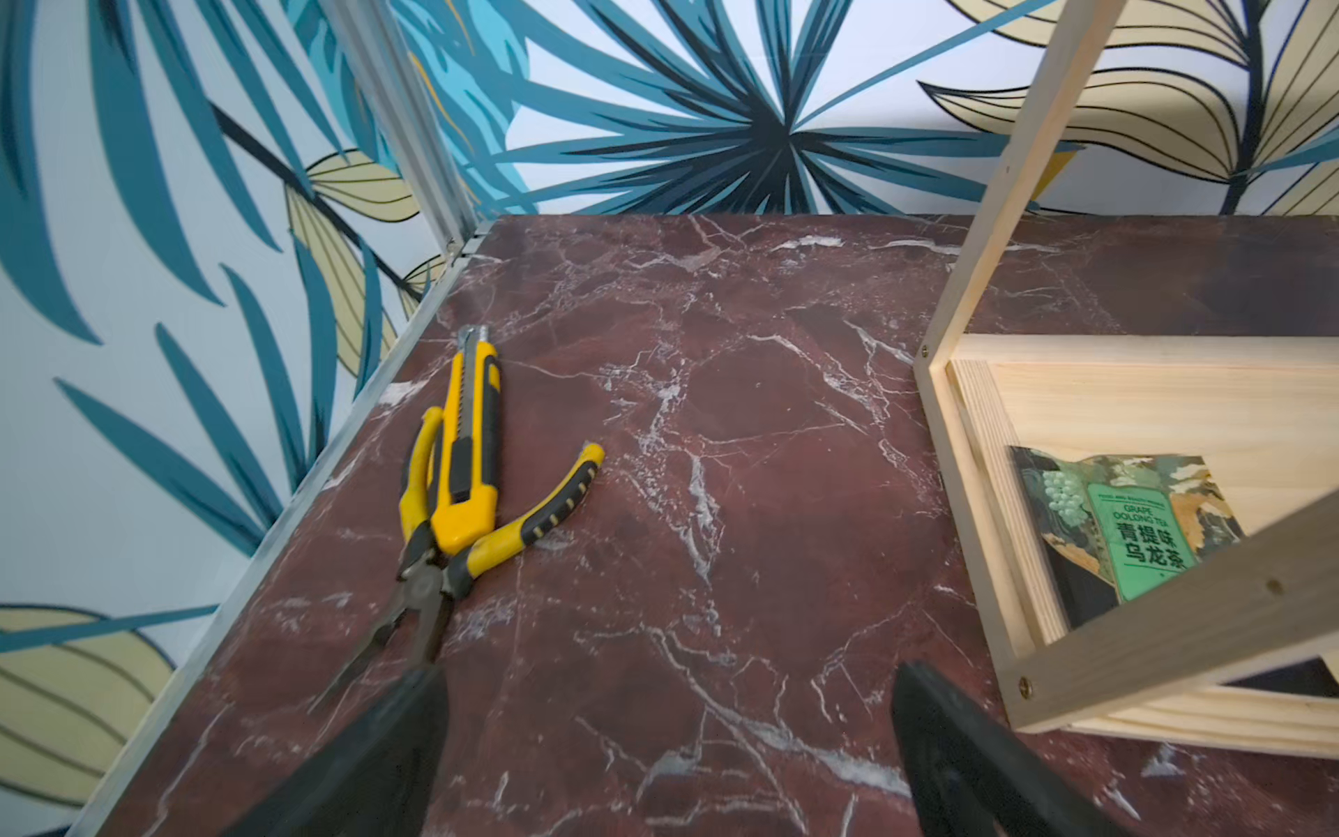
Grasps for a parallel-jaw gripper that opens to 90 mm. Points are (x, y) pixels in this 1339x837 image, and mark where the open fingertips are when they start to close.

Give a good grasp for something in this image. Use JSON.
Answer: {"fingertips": [[395, 474], [523, 474]]}

